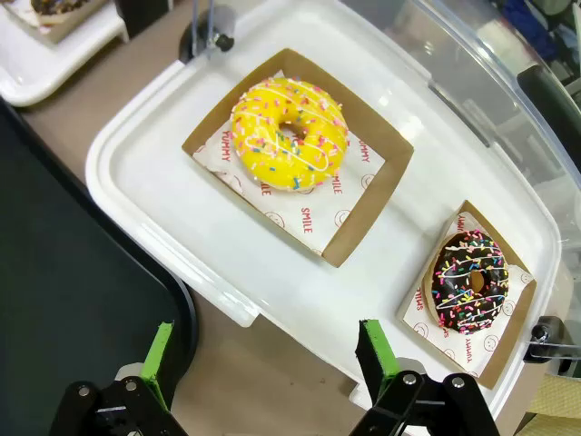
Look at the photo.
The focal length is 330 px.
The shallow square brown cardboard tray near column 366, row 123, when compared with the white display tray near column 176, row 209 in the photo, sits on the right.
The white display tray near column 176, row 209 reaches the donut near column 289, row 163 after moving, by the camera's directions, 8.4cm right, 3.1cm up and 0.7cm back.
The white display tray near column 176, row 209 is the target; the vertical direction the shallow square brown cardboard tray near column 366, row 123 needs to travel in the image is down.
